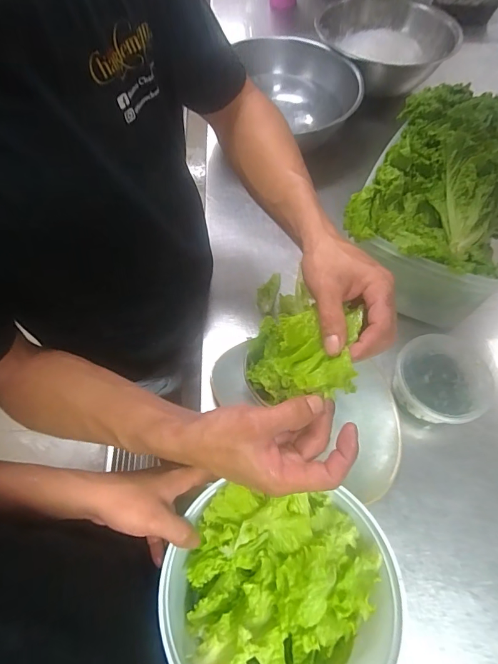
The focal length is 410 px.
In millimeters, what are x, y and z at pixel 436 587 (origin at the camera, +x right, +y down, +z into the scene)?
(211, 291, 486)

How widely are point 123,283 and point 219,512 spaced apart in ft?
0.887

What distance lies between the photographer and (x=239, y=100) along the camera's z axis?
470 mm

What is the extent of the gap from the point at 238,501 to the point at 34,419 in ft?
0.712

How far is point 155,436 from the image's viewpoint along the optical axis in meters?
0.344

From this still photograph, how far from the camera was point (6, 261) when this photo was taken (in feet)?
1.149

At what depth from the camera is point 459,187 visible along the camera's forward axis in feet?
2.007

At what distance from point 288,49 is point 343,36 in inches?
8.32

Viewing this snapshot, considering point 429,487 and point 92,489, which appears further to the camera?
point 429,487

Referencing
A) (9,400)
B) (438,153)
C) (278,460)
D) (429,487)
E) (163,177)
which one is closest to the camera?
(278,460)

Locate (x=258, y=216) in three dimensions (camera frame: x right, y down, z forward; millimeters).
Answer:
(14, -219, 769)

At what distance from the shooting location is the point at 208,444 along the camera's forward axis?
1.059ft

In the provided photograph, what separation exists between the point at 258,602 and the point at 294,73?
925 mm

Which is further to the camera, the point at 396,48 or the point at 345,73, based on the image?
the point at 396,48

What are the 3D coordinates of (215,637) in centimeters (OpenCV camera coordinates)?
(-3.2, 27.9, 38.2)

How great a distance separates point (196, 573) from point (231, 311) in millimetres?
368

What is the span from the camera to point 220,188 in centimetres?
78.3

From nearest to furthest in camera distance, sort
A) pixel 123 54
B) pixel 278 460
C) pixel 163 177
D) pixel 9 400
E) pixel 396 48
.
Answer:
pixel 278 460
pixel 123 54
pixel 9 400
pixel 163 177
pixel 396 48

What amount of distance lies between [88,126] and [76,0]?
0.091 metres

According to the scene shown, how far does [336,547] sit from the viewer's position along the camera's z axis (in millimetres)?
409

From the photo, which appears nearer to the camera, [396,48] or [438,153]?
[438,153]

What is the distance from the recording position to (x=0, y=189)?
32.4 centimetres

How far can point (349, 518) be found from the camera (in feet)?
1.405
